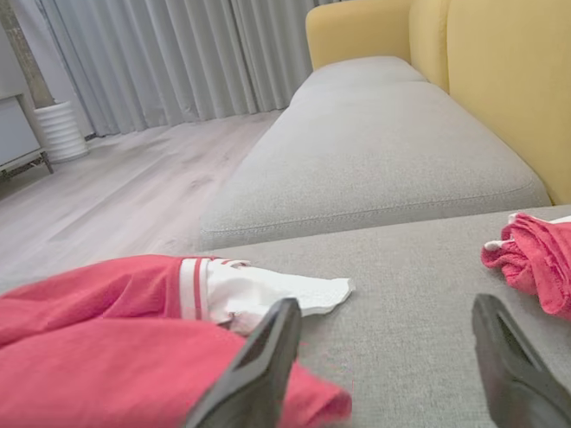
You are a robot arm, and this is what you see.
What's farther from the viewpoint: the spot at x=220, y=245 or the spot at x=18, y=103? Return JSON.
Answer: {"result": "spot at x=18, y=103"}
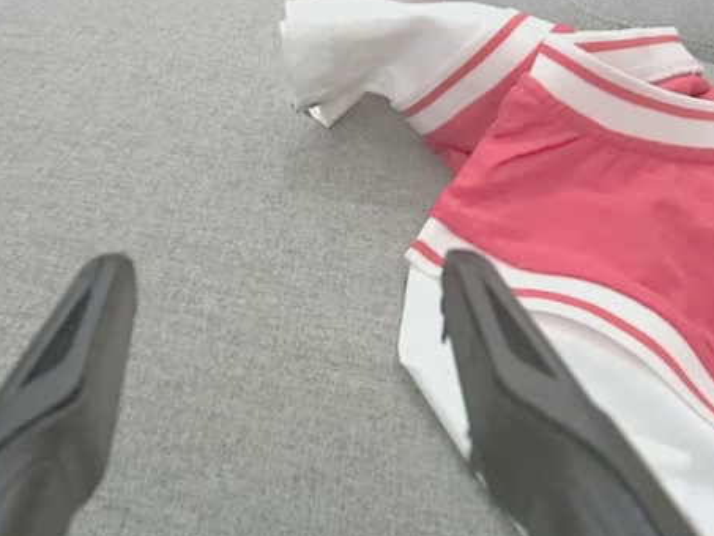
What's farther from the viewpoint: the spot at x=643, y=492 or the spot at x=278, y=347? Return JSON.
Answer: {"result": "spot at x=278, y=347"}
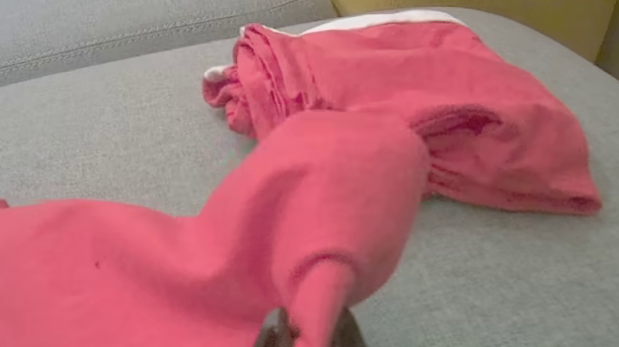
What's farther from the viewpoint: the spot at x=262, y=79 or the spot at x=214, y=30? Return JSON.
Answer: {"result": "spot at x=214, y=30"}
